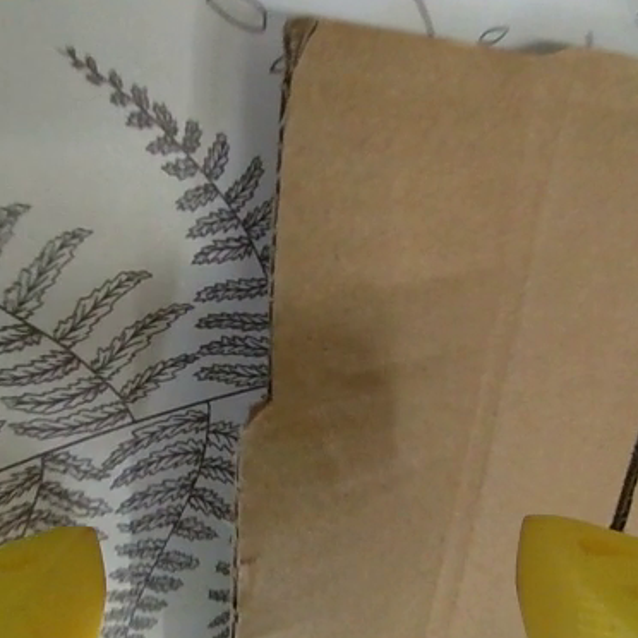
(1) What's the distance from my viewpoint to the cardboard located at x=503, y=222?
Solution: About 11.6 centimeters
(2) How far laterally do the gripper fingers have to travel to be aligned with the cardboard located at x=503, y=222?
Solution: Right: 3.5 centimeters
